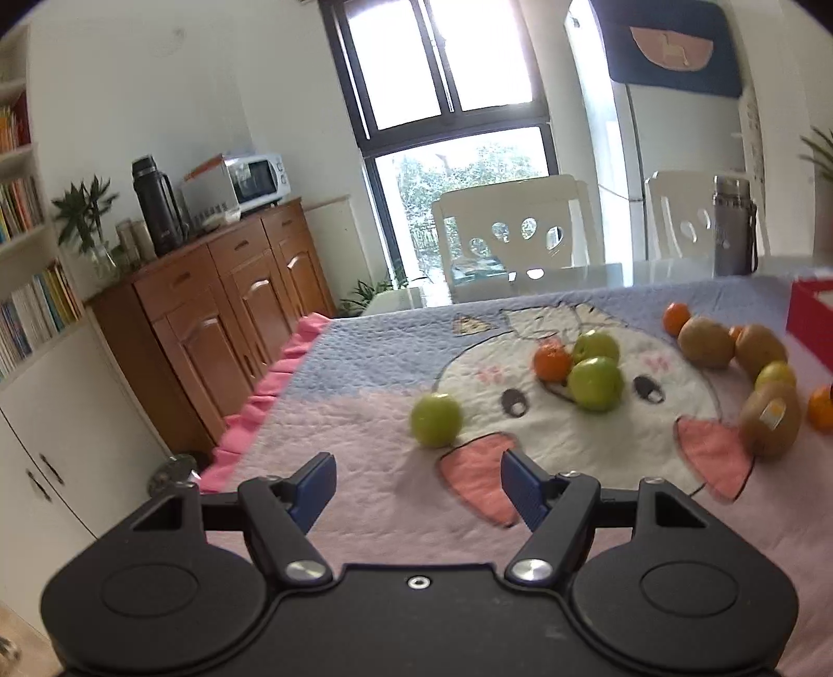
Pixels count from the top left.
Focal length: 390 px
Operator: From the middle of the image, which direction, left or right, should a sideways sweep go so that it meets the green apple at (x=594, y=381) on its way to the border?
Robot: right
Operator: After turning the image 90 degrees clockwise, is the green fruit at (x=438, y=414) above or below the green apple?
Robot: above
